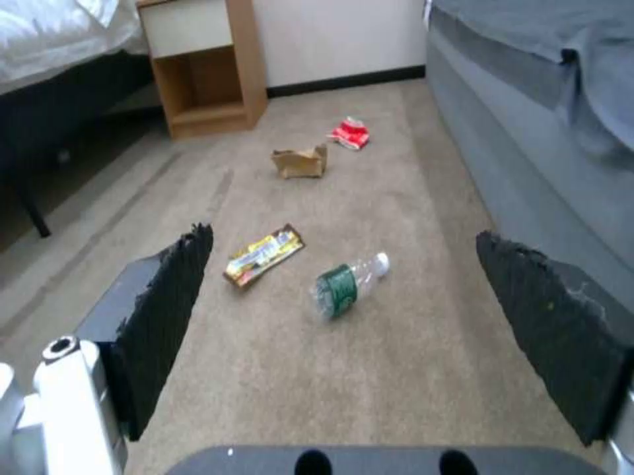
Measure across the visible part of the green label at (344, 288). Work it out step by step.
Actual size ~ 4.8 cm
Edge pixels: (332, 292), (356, 285)
Apparent size = sqrt((356 - 332)**2 + (292 - 285)**2) = 25 px
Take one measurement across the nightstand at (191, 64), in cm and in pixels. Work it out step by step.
Actual size ~ 48.8 cm
Edge pixels: (153, 72), (259, 52)
Apparent size = sqrt((259 - 153)**2 + (72 - 52)**2) = 108 px
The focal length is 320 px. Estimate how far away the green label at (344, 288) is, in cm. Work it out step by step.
Distance = focal length * actual size / apparent size = 320 * 4.8 / 25 = 61.4 cm
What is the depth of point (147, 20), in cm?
131.7
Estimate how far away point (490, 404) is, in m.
0.453
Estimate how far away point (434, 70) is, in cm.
136.1
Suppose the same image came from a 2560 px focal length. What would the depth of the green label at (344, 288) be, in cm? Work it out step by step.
Distance = focal length * actual size / apparent size = 2560 * 4.8 / 25 = 491.5 cm
